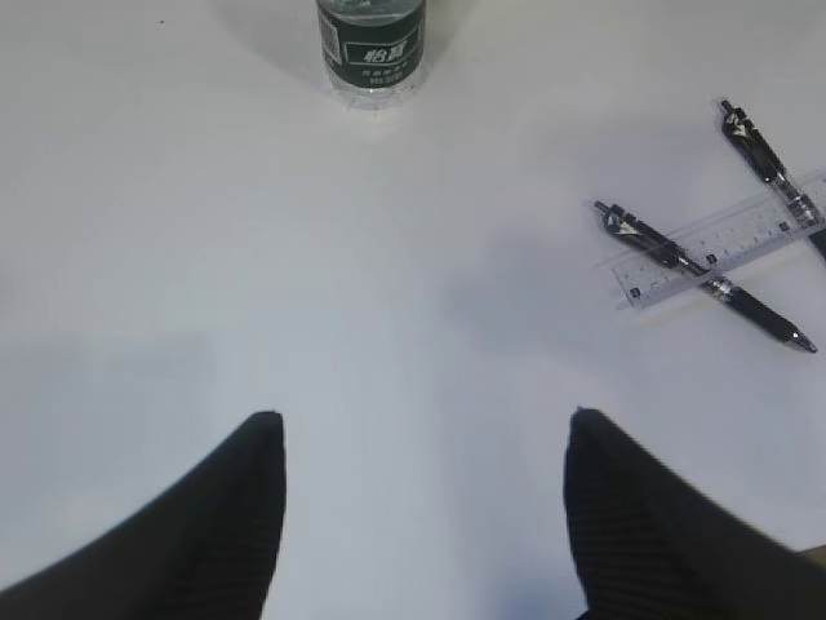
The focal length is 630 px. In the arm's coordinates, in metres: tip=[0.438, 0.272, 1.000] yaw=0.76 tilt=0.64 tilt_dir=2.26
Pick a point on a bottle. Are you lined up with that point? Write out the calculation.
Bottle: pixel (372, 45)
Where the gripper would land, going straight down: (394, 463)
Error right in the image ≈ -0.017 m
Error up in the image ≈ 0.210 m
Image right, in the arm's axes = (cos(yaw), sin(yaw)) = (cos(0.76), sin(0.76)) = (0.725, 0.689)
Image up, in the arm's axes = (-sin(yaw), cos(yaw)) = (-0.689, 0.725)
Move = error right × image right + error up × image up = -0.017 × (0.725, 0.689) + 0.210 × (-0.689, 0.725) = (-0.157, 0.141) m
Target = tip + move = (0.438, 0.272) + (-0.157, 0.141) = (0.281, 0.413) m
Length of the move = √((-0.157)² + 0.141²) = 0.211 m
Lined up (within 0.02 m)? 0.211 ≥ 0.02, so no
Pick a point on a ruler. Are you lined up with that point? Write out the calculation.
Ruler: pixel (736, 239)
Where the gripper would land, going straight down: (394, 463)
Error right in the image ≈ 0.202 m
Error up in the image ≈ 0.132 m
Image right, in the arm's axes = (cos(yaw), sin(yaw)) = (cos(0.76), sin(0.76)) = (0.725, 0.689)
Image up, in the arm's axes = (-sin(yaw), cos(yaw)) = (-0.689, 0.725)
Move = error right × image right + error up × image up = 0.202 × (0.725, 0.689) + 0.132 × (-0.689, 0.725) = (0.056, 0.235) m
Target = tip + move = (0.438, 0.272) + (0.056, 0.235) = (0.494, 0.507) m
Length of the move = √(0.056² + 0.235²) = 0.242 m
Lined up (within 0.02 m)? 0.242 ≥ 0.02, so no
